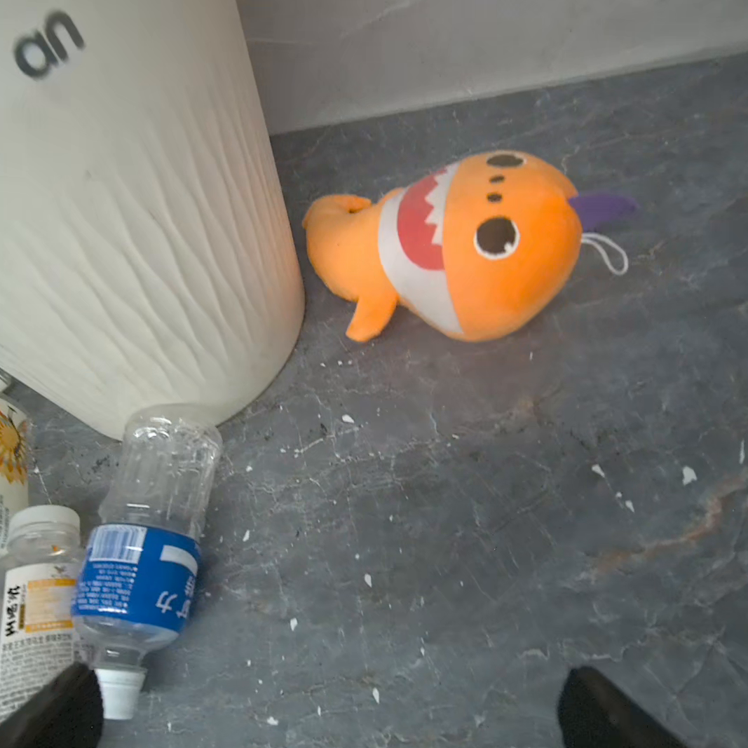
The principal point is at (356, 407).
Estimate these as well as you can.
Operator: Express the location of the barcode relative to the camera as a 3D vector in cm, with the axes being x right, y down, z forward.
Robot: [-11.7, 6.3, 25.7]
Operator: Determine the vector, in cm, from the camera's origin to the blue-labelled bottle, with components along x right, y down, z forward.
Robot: [-10.3, 8.3, 24.8]
